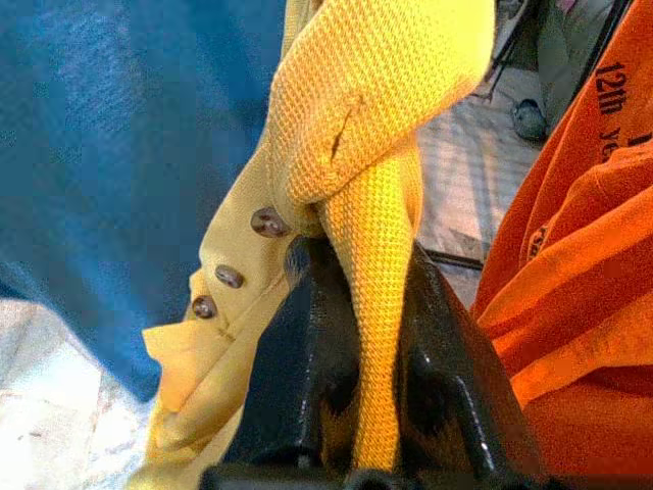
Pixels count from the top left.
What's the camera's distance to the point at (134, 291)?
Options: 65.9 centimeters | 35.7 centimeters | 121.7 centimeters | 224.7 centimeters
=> 35.7 centimeters
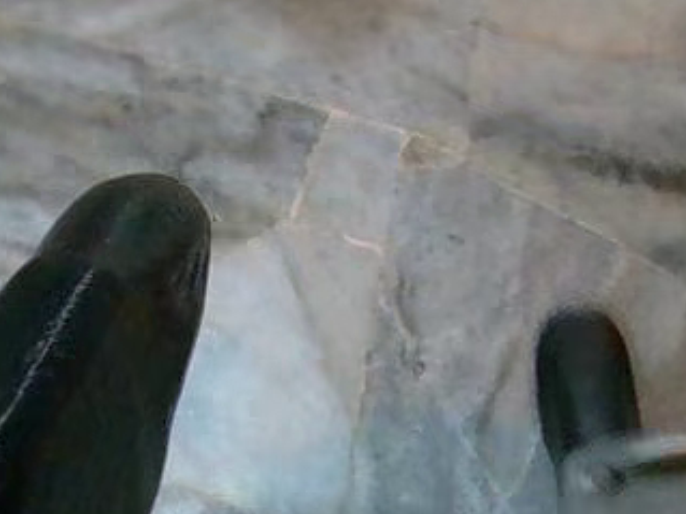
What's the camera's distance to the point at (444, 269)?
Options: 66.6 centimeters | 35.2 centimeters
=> 66.6 centimeters
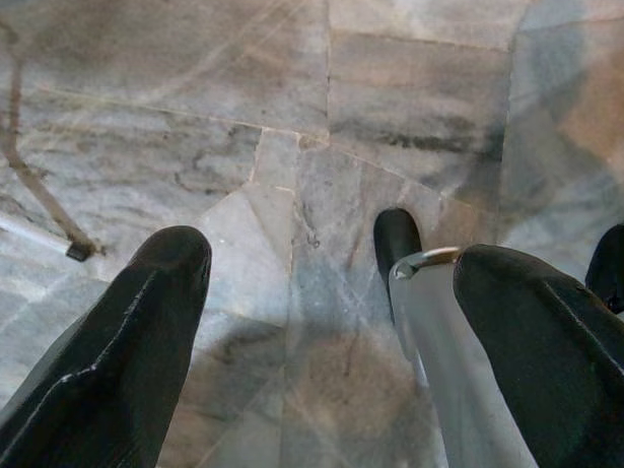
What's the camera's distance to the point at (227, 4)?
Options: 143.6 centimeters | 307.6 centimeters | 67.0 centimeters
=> 67.0 centimeters
